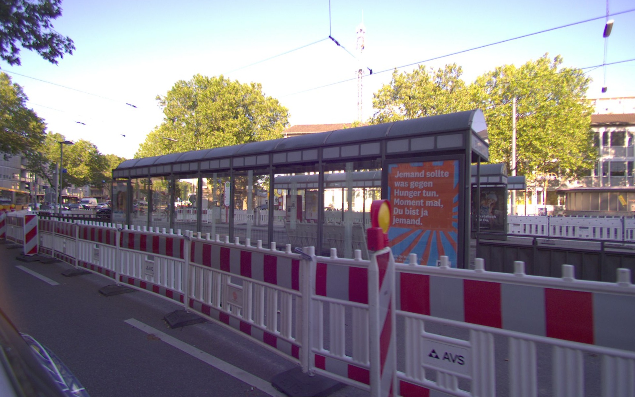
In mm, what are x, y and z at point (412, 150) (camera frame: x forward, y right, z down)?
(5496, 1671, -765)

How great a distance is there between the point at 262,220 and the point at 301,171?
13741mm

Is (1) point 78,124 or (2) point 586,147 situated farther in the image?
(2) point 586,147

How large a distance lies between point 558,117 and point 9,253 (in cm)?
4037

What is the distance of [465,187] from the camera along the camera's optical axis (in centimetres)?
489

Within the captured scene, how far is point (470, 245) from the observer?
15.9 ft

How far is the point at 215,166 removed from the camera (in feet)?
28.4

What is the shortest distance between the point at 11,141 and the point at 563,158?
231 ft

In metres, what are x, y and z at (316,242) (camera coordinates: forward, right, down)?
(7.25, 0.09, 0.95)

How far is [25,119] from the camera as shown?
47488 mm

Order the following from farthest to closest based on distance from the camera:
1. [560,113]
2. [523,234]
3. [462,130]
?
[560,113] → [462,130] → [523,234]

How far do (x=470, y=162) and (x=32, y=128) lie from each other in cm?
5998

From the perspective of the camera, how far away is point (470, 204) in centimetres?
489

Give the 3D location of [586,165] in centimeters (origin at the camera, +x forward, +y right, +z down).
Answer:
(3488, 2899, -330)

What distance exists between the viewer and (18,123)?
154ft

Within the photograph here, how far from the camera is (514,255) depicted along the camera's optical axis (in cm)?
458

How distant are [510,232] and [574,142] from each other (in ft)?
144

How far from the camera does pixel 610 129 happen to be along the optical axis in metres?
41.4

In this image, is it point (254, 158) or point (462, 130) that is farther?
point (254, 158)

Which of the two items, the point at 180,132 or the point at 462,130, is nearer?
the point at 462,130

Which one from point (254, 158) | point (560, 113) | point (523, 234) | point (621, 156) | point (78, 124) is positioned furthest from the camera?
point (621, 156)

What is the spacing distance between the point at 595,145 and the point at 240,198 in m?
56.8

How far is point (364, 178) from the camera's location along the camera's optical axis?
15725mm
